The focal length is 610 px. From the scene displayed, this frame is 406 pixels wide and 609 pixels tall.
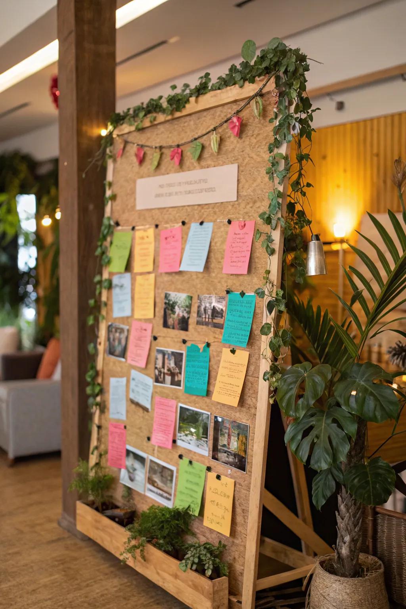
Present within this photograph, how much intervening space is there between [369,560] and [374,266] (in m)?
1.16

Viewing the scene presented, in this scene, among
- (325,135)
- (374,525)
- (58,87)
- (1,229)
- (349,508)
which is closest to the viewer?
(349,508)

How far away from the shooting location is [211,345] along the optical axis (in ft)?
8.79

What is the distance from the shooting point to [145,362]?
3.08m

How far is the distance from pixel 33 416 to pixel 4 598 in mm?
2272

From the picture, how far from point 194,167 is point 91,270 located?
101cm

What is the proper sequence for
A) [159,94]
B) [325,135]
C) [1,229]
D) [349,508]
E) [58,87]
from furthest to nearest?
[1,229], [159,94], [325,135], [58,87], [349,508]

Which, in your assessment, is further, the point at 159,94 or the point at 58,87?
the point at 159,94

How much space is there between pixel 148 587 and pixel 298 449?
1.29 meters

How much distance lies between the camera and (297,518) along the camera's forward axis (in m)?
2.76

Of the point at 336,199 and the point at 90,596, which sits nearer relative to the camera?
the point at 90,596

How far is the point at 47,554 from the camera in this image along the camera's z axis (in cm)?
321

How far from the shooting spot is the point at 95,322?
3.50 m

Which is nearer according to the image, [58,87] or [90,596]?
[90,596]

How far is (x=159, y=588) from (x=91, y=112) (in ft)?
8.25

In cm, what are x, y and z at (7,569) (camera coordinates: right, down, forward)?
(-97, 132, 303)

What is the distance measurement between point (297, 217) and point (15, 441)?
11.2 feet

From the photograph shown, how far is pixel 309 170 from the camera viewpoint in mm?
5406

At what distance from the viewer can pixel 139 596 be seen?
2809 millimetres

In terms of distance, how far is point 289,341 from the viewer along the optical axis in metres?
2.32

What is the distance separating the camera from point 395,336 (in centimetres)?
444

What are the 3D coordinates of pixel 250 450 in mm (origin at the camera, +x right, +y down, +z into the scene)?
(190, 582, 2432)

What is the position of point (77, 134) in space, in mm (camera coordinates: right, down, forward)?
(-696, -944, 3383)
